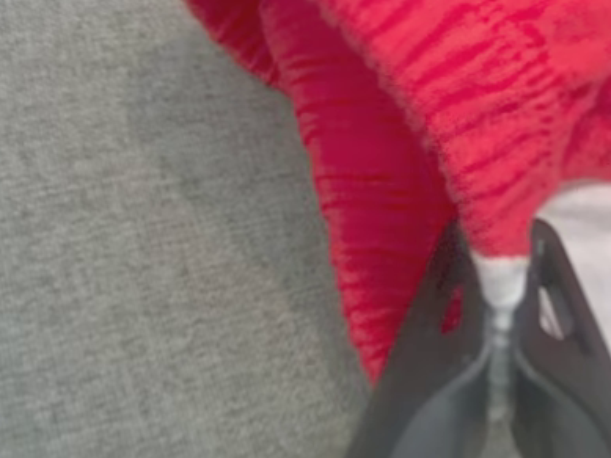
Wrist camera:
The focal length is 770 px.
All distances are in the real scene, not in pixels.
Input: The spot at (x=305, y=386) to the spot at (x=29, y=99), how far?
Output: 6.6 cm.
Input: Estimate how far from the lens the spot at (x=305, y=386) is.
Output: 11.7 cm.
Input: Judging from the image, how far is the spot at (x=10, y=137) from the spot at (x=58, y=444)?
Output: 5.0 cm.
Input: When you look at this picture and think about how far things are from the camera, which would you say is nearer, the spot at (x=259, y=160) or the spot at (x=58, y=444)?
Output: The spot at (x=58, y=444).
